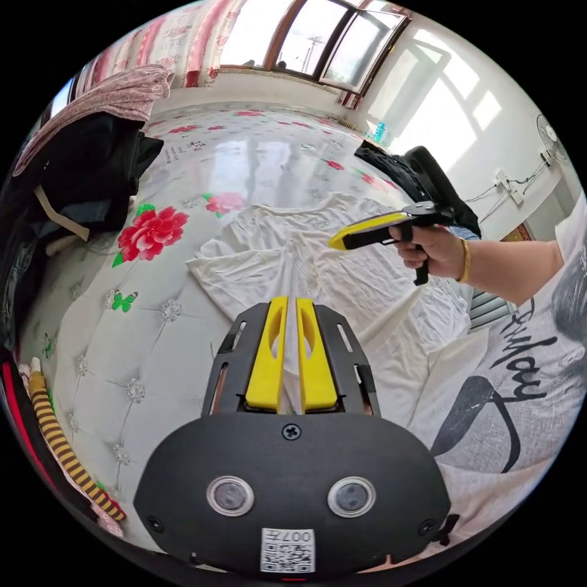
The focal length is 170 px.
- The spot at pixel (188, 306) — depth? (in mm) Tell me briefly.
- Its depth is about 204 mm.
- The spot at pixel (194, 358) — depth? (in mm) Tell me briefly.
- Its depth is about 182 mm.
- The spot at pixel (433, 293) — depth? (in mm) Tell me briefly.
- Its depth is about 348 mm.
